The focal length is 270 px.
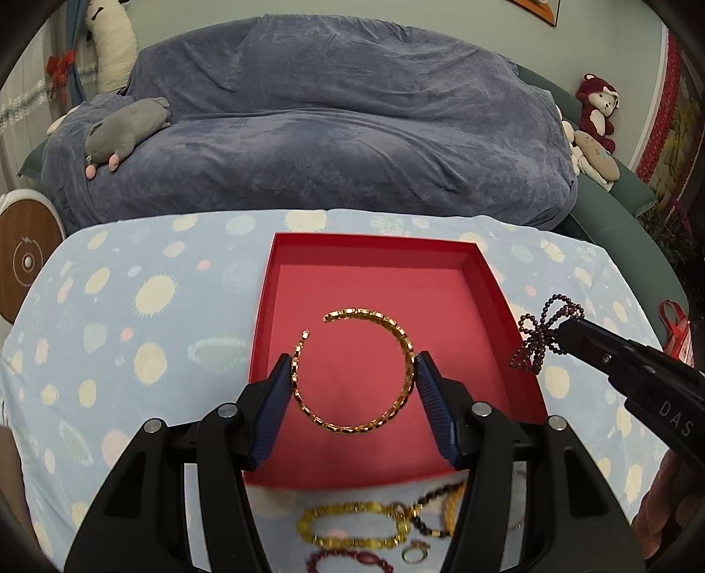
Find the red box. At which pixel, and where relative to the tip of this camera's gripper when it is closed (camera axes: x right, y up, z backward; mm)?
(484, 282), offset (154, 40, -159)

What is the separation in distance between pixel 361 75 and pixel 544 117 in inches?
35.60

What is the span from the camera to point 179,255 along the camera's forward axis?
12.36 inches

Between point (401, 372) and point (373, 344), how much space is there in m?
0.040

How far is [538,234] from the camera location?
44.3 cm

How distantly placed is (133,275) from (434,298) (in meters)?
0.397

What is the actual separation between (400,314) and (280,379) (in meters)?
0.205

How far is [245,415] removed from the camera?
7.5 centimetres

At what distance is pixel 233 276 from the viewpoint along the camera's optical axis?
30.1 cm

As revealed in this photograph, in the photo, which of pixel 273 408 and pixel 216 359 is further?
pixel 216 359

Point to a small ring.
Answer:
(417,550)

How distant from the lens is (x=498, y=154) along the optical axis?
0.839 metres

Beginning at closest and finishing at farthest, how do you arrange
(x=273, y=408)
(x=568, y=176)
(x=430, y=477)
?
(x=273, y=408) < (x=430, y=477) < (x=568, y=176)

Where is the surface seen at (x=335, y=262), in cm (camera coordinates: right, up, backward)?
(-2.1, 2.8, -31.9)

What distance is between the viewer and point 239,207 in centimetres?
75.2

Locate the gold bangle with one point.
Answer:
(398, 331)

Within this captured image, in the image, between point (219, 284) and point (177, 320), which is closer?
point (177, 320)

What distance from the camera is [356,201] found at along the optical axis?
80.4cm

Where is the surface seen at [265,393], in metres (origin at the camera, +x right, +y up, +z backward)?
(-0.031, -0.038, -0.087)

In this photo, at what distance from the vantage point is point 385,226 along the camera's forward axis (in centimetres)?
39.0
